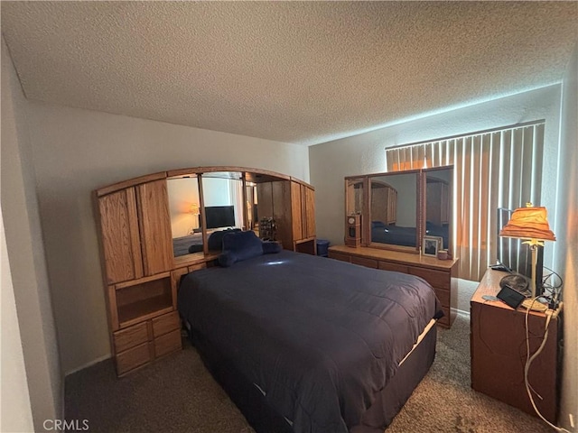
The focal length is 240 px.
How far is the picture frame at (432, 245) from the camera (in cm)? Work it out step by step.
Edge pixels: (422, 246), (443, 246)
Actual size ~ 27.0 cm
Apparent size = 443 - 422 = 21 px
Distance = focal length * actual size / apparent size = 240 * 27.0 / 21 = 308.6 cm
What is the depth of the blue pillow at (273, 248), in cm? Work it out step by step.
Edge pixels: (262, 248), (281, 246)
Actual size ~ 25.8 cm
Apparent size = sqrt((281 - 262)**2 + (248 - 246)**2) = 19 px
Distance = focal length * actual size / apparent size = 240 * 25.8 / 19 = 325.9 cm
